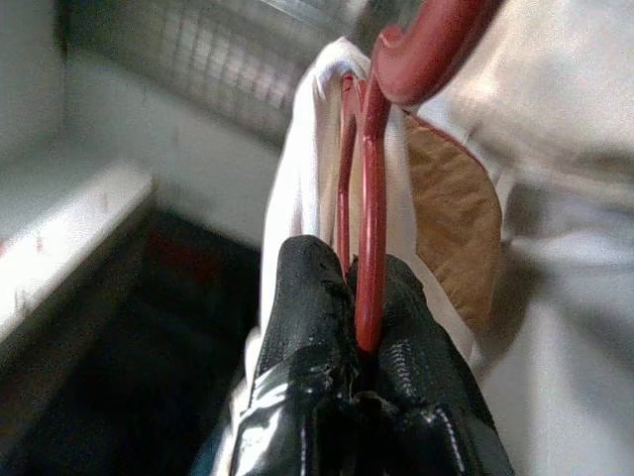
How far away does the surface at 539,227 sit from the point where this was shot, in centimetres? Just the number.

23.1

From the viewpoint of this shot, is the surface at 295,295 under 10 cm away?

Yes.

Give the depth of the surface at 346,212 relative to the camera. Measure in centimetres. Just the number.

13.5

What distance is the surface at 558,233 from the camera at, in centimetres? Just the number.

21.6

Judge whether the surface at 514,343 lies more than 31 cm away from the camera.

No.

